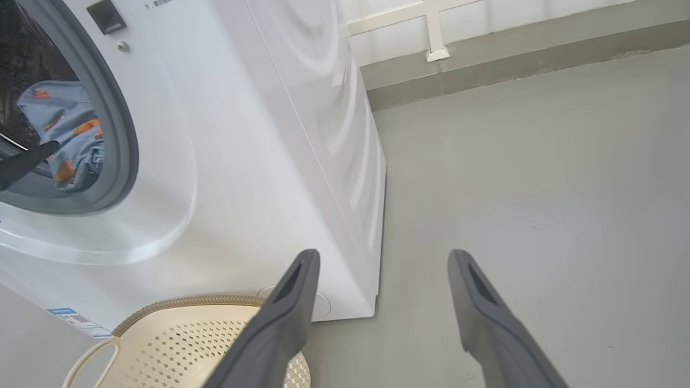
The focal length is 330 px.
In this photo, of the white railing seen at (436, 36) and the blue label seen at (63, 312), the more distant one is the white railing.
Of pixel (412, 139) and the basket seen at (176, 303), the lower depth value goes to the basket seen at (176, 303).
Straight-line distance, pixel (525, 218) to the white railing seen at (436, 36): 60.0cm.
In the real scene, the basket seen at (176, 303) and the blue label seen at (63, 312) are separated by 27.0cm, point to point.
